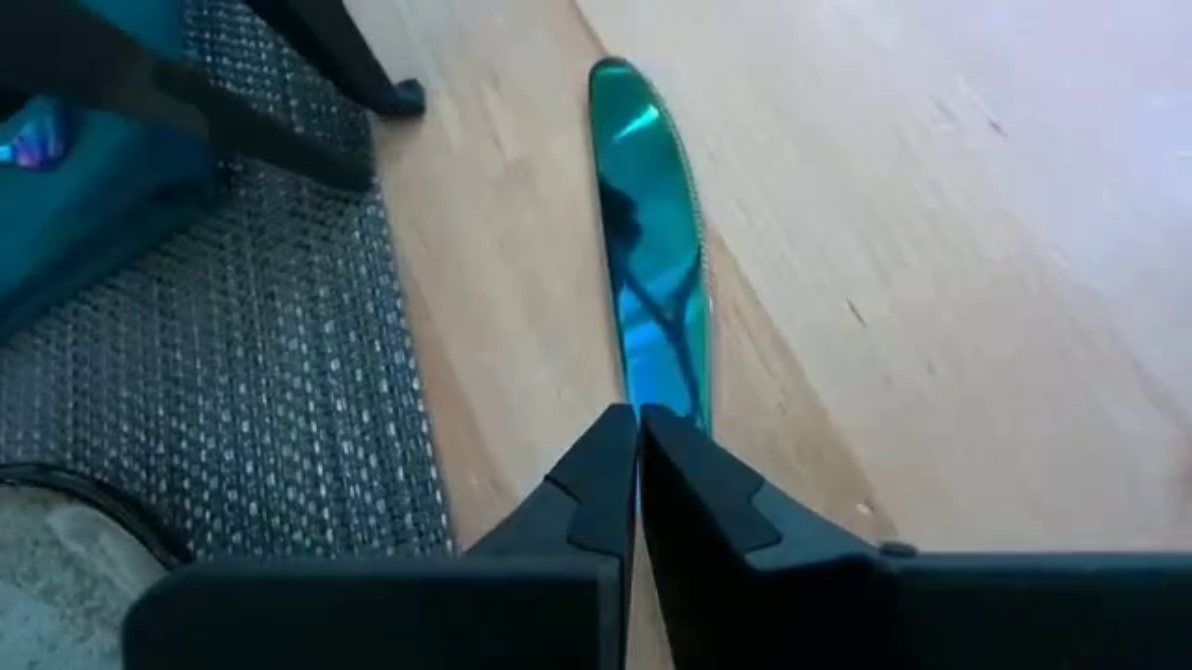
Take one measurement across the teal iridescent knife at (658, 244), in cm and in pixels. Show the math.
Real span ≈ 2.1 cm
Edge pixels: (606, 251), (700, 239)
Span in pixels = √((700 - 606)² + (251 - 239)²) = 95 px
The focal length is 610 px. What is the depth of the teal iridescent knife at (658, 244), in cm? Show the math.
Depth = focal length × real span / span in pixels = 610 × 2.1 / 95 = 13.5 cm
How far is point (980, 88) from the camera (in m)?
0.119
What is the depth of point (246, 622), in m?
0.035
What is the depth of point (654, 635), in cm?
11.2
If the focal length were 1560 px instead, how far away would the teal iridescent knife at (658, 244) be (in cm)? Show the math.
Depth = focal length × real span / span in pixels = 1560 × 2.1 / 95 = 34.5 cm
